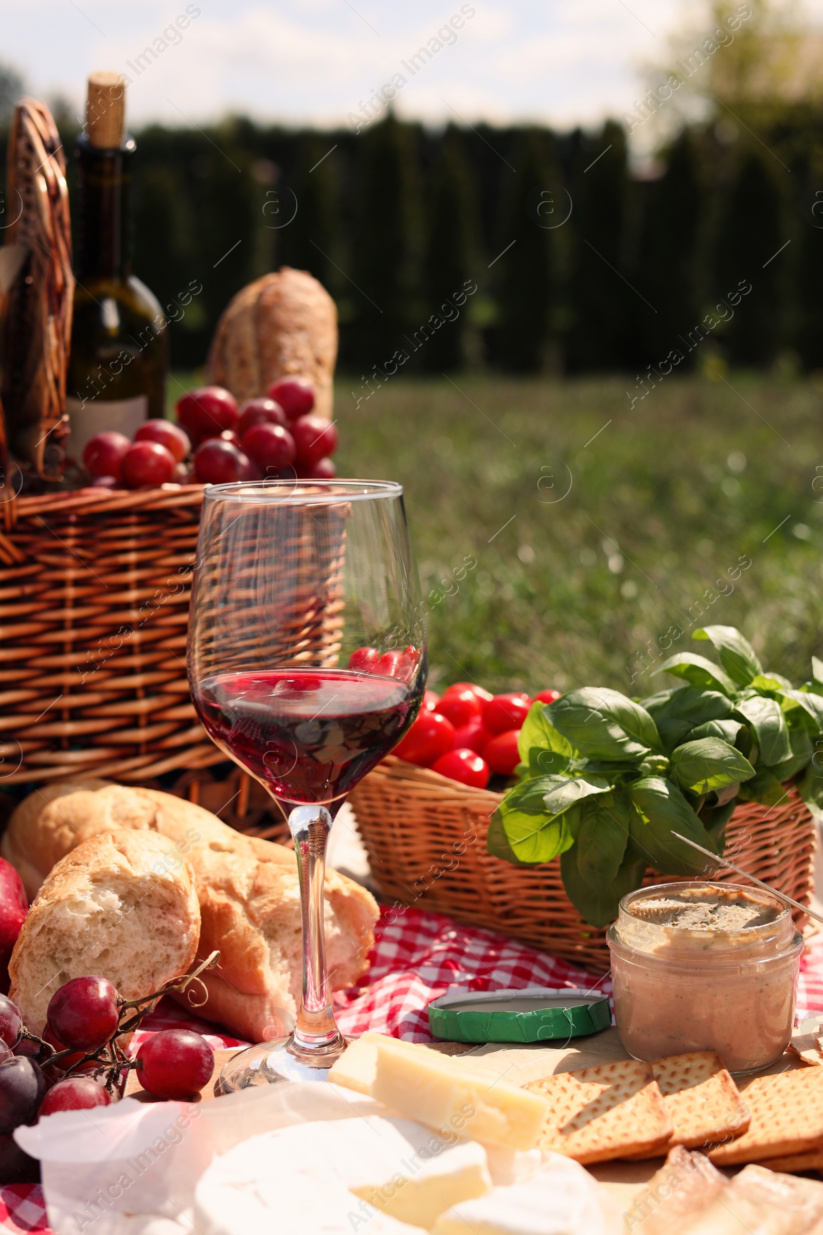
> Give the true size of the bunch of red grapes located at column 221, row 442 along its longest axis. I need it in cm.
14.7 centimetres
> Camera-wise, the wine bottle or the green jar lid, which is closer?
The green jar lid
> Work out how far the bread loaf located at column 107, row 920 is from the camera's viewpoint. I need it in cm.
81.2 centimetres
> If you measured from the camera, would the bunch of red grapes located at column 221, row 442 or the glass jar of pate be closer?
The glass jar of pate
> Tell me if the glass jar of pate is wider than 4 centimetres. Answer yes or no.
Yes
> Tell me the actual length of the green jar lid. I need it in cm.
8.4 centimetres
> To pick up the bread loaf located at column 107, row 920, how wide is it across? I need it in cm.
10.0 centimetres
